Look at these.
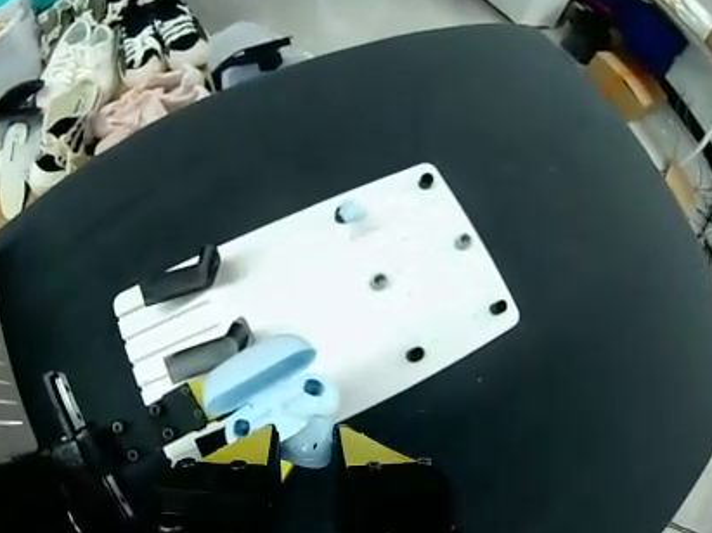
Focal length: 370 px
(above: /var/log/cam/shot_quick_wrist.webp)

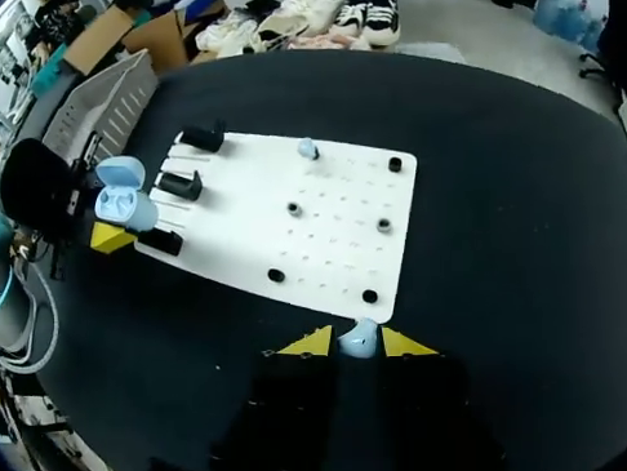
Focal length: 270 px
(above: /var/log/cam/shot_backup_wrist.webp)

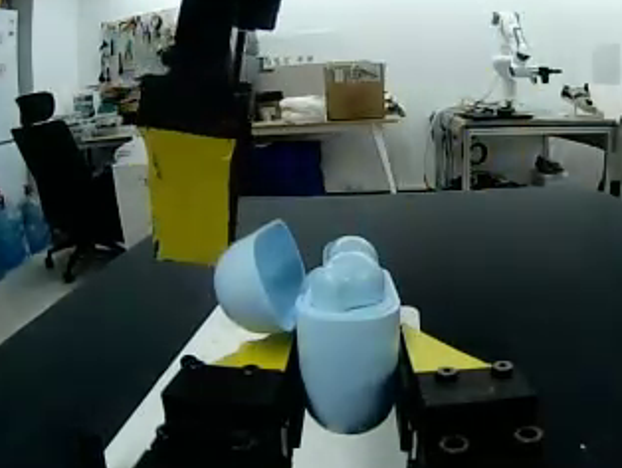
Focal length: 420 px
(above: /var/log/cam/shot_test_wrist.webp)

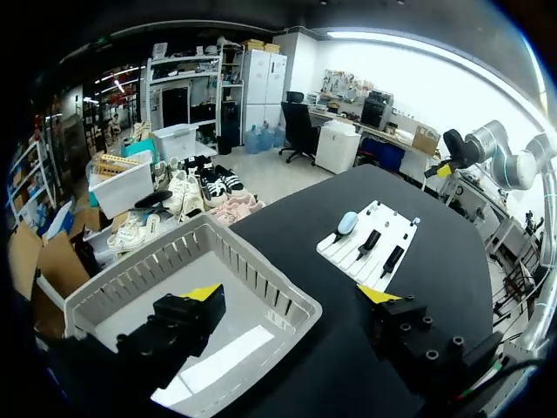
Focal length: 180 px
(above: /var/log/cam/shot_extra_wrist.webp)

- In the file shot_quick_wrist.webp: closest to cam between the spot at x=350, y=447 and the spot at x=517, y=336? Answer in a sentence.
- The spot at x=350, y=447 is closer to the camera.
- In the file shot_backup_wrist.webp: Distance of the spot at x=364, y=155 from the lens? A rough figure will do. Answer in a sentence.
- The camera is 250 mm from the spot at x=364, y=155.
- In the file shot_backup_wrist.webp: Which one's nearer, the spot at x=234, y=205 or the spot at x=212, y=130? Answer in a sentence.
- That would be the spot at x=234, y=205.
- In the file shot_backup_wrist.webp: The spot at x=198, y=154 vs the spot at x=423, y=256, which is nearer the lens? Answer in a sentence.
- The spot at x=423, y=256 is closest.
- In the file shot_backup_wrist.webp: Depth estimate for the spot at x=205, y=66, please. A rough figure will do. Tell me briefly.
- Estimated at 378 mm.
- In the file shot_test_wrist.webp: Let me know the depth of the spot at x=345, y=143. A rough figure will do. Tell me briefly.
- About 3014 mm.
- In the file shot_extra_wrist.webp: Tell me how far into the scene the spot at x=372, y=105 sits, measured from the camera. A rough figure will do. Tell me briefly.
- Depth: 2220 mm.
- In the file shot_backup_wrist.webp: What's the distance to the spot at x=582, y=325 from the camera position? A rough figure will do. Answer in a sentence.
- It's roughly 160 mm from the lens.
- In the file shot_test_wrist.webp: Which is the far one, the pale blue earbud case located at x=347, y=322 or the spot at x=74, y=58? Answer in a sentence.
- The spot at x=74, y=58 lies farther out.
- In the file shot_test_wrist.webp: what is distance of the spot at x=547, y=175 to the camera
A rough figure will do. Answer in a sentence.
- The camera is 2606 mm from the spot at x=547, y=175.
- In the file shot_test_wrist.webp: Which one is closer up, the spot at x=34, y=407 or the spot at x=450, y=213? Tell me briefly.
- the spot at x=34, y=407
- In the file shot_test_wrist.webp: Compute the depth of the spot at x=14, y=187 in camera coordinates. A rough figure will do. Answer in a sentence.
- It's roughly 2752 mm from the lens.
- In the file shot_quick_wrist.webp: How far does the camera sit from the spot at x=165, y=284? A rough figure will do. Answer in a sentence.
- I'd estimate 236 mm.
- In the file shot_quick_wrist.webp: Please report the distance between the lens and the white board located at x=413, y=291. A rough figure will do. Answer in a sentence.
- It's about 278 mm away.
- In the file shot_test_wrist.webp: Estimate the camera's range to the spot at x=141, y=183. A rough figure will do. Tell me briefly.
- Around 2145 mm.
